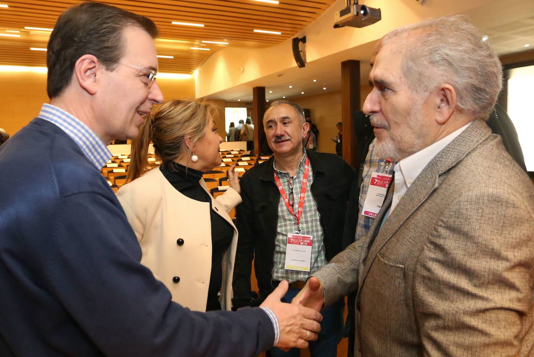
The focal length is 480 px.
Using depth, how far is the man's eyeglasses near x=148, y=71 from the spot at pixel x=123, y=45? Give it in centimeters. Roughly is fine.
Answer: Looks like 8 centimeters.
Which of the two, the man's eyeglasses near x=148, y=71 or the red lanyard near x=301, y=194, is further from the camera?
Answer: Looks like the red lanyard.
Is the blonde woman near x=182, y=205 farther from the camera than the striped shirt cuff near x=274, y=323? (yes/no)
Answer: Yes
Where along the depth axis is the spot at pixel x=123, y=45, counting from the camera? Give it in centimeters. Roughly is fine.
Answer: About 103 centimeters from the camera.
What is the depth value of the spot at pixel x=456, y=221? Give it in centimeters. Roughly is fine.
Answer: Depth: 94 centimeters.
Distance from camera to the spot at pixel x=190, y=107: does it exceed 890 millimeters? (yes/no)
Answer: Yes
